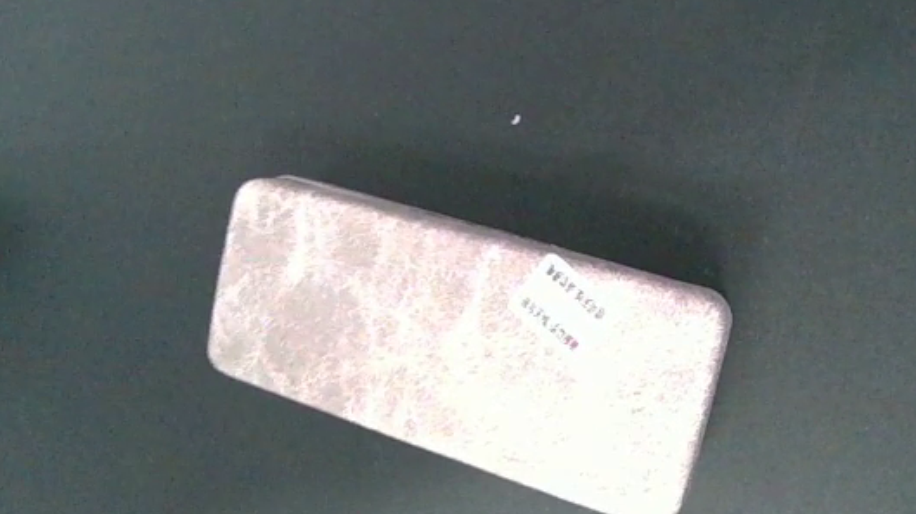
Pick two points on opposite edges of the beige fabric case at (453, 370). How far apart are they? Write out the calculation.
Real size ≈ 6.7 cm
Opposite edges: (431, 451), (492, 231)
Apparent size = sqrt((492 - 431)^2 + (451 - 231)^2) = 228 px
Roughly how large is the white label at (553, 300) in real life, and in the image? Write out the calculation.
Real size ≈ 2.6 cm
Opposite edges: (528, 276), (597, 342)
Apparent size = sqrt((597 - 528)^2 + (342 - 276)^2) = 95 px
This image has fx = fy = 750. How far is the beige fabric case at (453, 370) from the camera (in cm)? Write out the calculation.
Depth = focal length * real size / apparent size = 750 * 6.7 / 228 = 22.0 cm
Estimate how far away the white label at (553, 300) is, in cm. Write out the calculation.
Depth = focal length * real size / apparent size = 750 * 2.6 / 95 = 20.5 cm
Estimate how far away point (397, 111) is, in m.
0.260
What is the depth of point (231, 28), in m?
0.282
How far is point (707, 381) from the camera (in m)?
0.196
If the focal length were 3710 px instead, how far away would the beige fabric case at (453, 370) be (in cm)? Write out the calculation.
Depth = focal length * real size / apparent size = 3710 * 6.7 / 228 = 109.0 cm
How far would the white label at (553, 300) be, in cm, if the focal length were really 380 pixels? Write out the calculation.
Depth = focal length * real size / apparent size = 380 * 2.6 / 95 = 10.4 cm
